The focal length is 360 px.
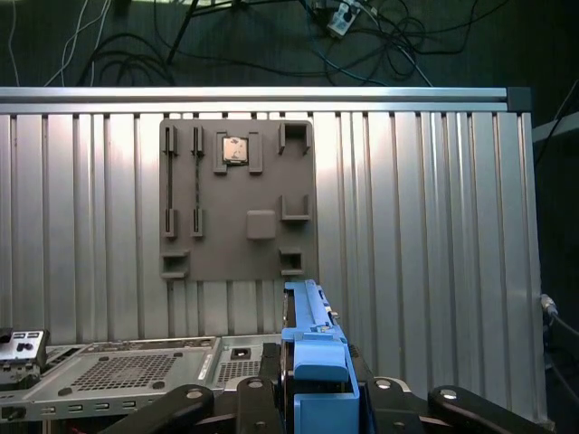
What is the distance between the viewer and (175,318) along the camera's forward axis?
480 mm

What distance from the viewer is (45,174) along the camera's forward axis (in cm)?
47.5

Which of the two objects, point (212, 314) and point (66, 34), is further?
point (66, 34)

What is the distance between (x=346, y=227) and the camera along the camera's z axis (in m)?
0.507

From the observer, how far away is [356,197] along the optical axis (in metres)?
0.510

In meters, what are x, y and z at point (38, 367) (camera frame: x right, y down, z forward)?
(-0.242, 0.140, 0.341)

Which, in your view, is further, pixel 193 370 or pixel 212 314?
pixel 212 314

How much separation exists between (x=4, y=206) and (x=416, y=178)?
0.564 metres

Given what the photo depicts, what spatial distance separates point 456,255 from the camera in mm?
520

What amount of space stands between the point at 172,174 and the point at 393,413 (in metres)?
0.442

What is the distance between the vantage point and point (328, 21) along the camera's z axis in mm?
1369

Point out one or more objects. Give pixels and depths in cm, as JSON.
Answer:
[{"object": "ribbed worktop", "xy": [434, 227], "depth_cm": 51.8}]

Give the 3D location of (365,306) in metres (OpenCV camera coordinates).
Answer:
(0.108, 0.120, 0.505)

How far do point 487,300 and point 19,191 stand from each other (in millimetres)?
669

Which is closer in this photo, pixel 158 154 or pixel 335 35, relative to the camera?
pixel 158 154

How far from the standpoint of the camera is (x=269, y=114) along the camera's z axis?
50.3cm

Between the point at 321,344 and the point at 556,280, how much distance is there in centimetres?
169.4

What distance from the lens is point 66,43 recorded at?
4.277 feet
